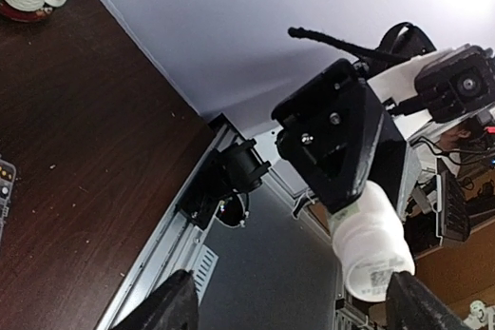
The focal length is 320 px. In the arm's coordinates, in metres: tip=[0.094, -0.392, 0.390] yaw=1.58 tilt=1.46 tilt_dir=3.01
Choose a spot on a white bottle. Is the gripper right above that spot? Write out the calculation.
White bottle: pixel (369, 245)
Spot straight below the gripper: below the picture
Gap right in the picture ≈ 0.014 m
Gap up in the picture ≈ 0.014 m
Picture right, in the arm's axes = (cos(yaw), sin(yaw)) = (cos(1.58), sin(1.58)) = (-0.009, 1.000)
Picture up, in the arm's axes = (-sin(yaw), cos(yaw)) = (-1.000, -0.009)
Move = gap right × picture right + gap up × picture up = 0.014 × (-0.009, 1.000) + 0.014 × (-1.000, -0.009) = (-0.014, 0.014) m
Target = tip + move = (0.094, -0.392) + (-0.014, 0.014) = (0.080, -0.378) m
Length of the move = √((-0.014)² + 0.014²) = 0.01980 m
Lined up (within 0.02 m)? 0.01980 < 0.02, so yes
